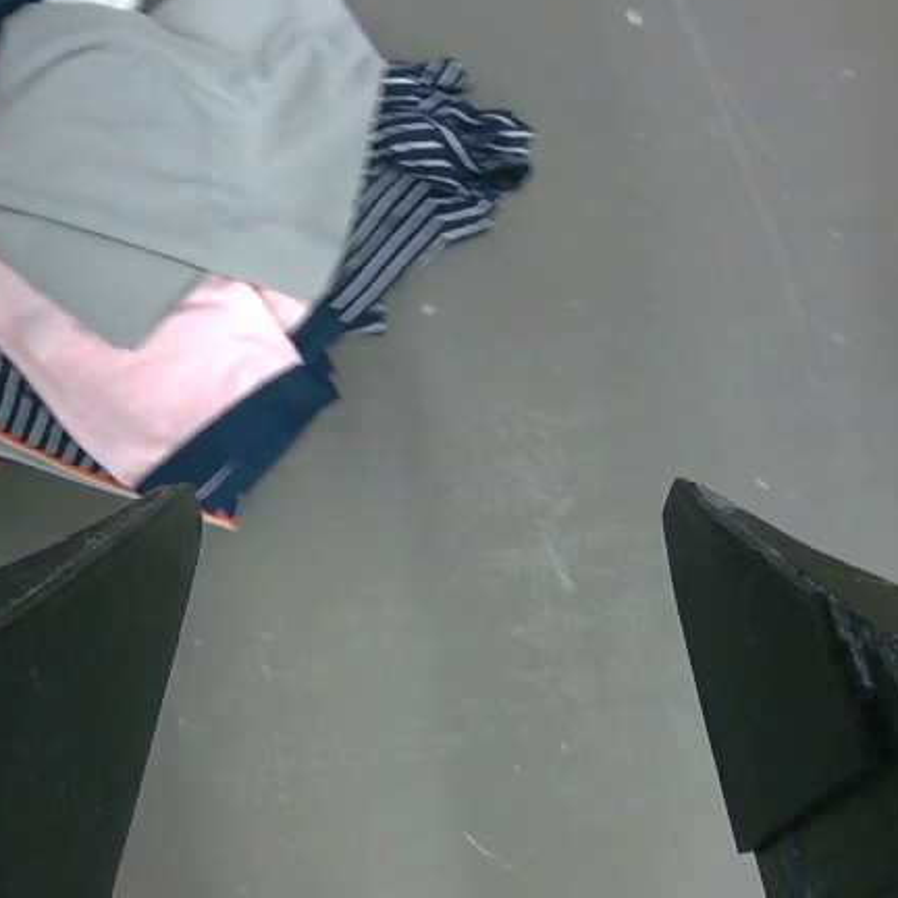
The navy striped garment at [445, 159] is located 16.7cm from the end effector's fingertips.
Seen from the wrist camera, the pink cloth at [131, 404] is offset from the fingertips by 9.5cm to the left.
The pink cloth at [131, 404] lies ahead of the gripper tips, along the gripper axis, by 8.4cm.
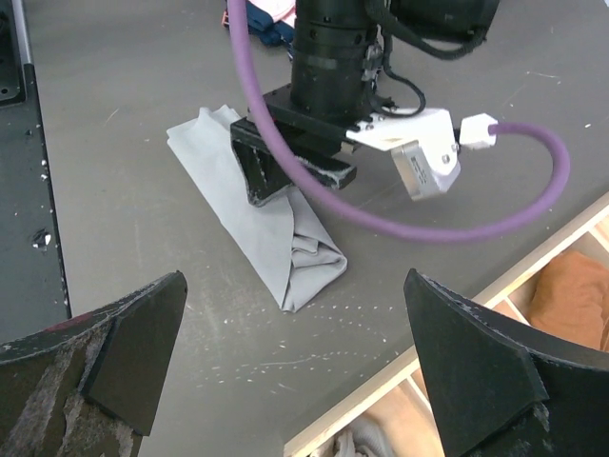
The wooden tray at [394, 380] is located 18.7cm from the end effector's fingertips.
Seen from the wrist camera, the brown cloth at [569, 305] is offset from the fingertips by 22.4cm to the right.
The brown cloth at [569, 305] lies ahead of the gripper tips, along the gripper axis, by 6.9cm.
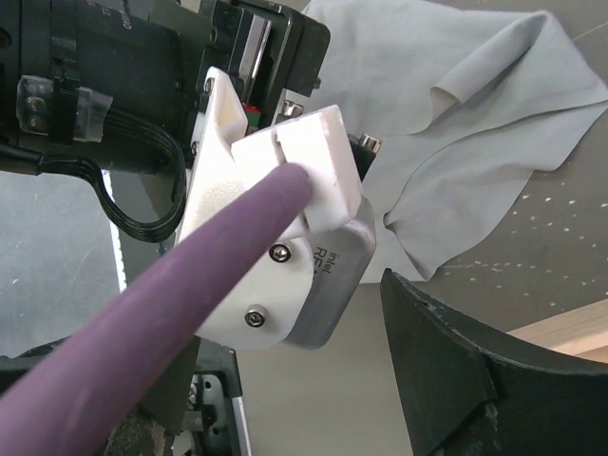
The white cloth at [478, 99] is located 17.4cm from the end effector's fingertips.
